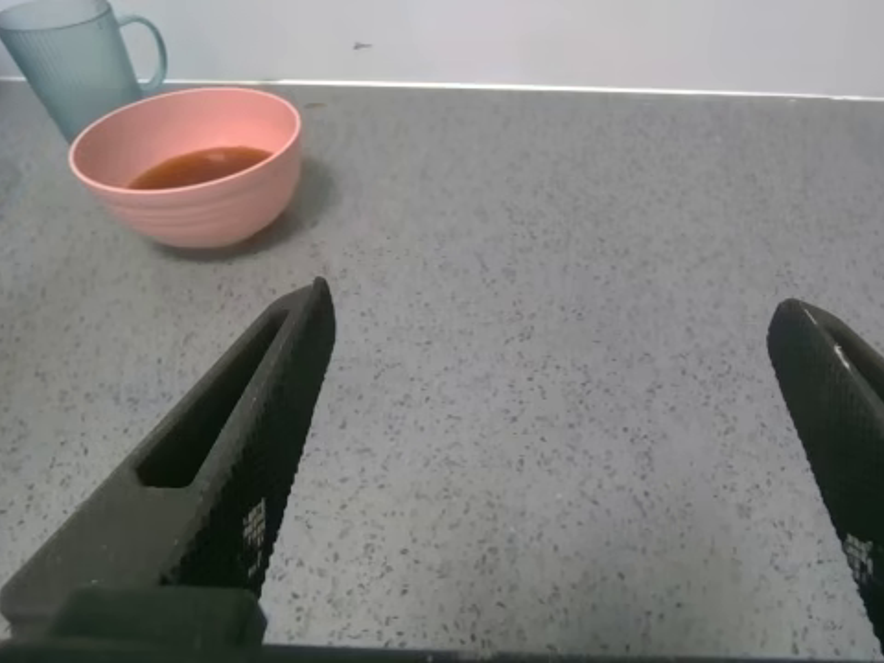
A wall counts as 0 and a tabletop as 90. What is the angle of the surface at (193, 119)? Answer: 18°
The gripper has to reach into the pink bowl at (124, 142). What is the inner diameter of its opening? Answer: 5 inches
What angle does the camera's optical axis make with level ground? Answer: 43°
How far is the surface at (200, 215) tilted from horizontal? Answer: 71°
